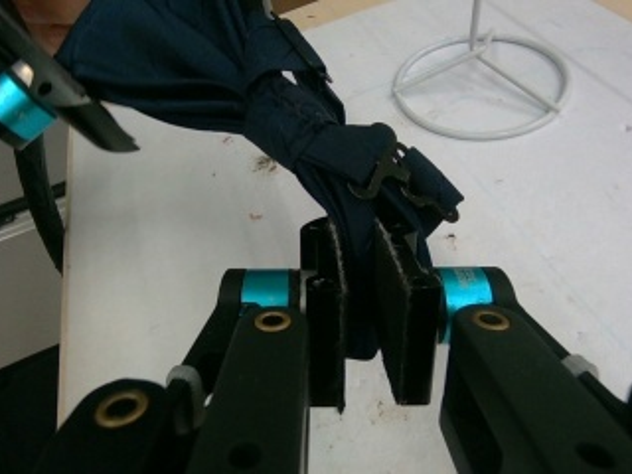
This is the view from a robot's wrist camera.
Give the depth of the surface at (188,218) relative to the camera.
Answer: 12.9 inches
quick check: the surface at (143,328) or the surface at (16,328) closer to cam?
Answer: the surface at (143,328)
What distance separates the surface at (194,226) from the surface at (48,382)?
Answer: 9.9 inches
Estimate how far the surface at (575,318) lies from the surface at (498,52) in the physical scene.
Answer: 10.0 inches
